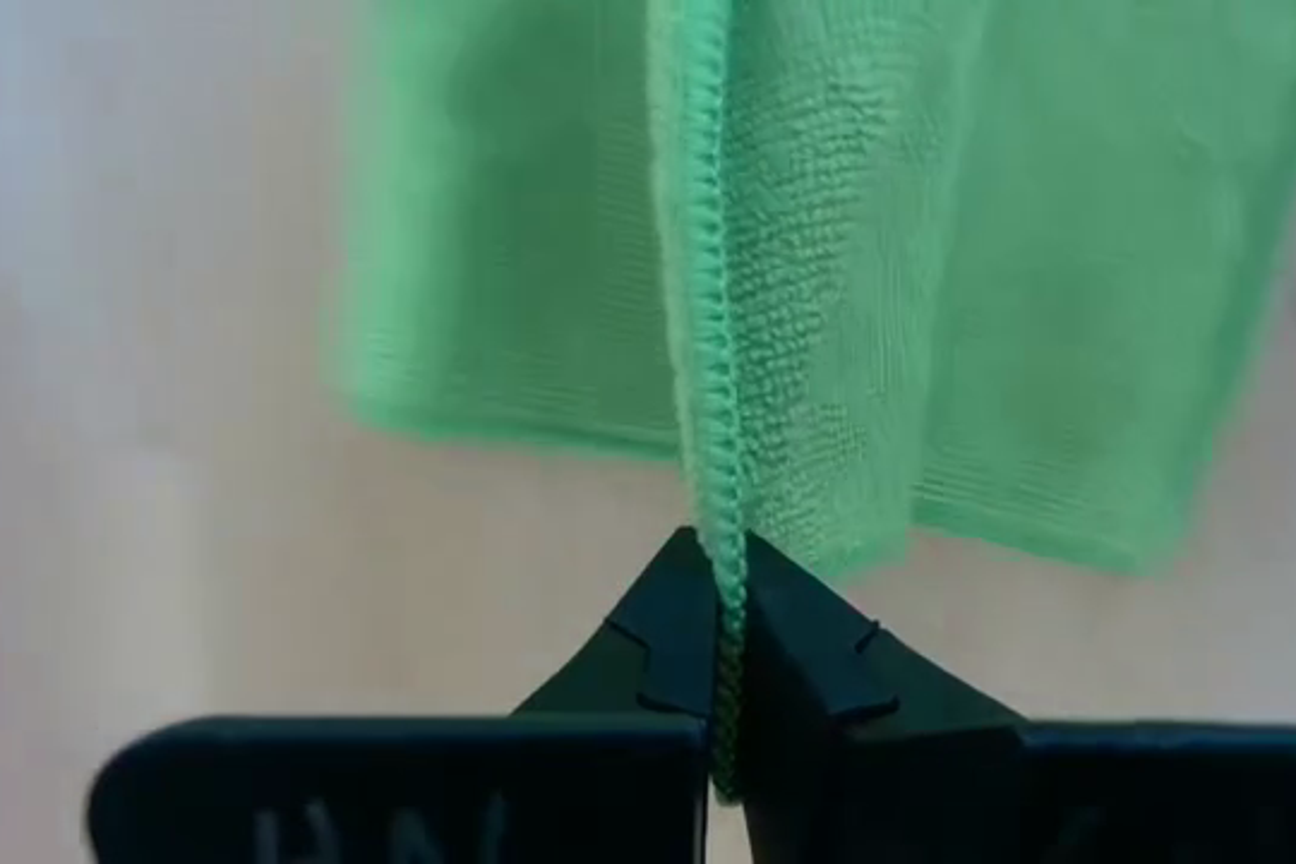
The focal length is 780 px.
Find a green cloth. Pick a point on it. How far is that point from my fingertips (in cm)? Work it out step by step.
Where the fingertips would meet: at (715, 574), depth ≈ 11.0 cm
Green cloth: at (836, 248), depth ≈ 12.5 cm
Forward = object depth − fingertip depth = 12.5 − 11.0 = 1.5 cm
Right of the fingertips ≈ 2.1 cm
Down from the fingertips ≈ -5.0 cm
Total distance = √(forward² + right² + down²) = √(1.5² + 2.1² + (-5.0)²) = 5.6 cm
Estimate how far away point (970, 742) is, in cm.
3.8
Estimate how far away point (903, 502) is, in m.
0.154
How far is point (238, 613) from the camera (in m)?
0.190
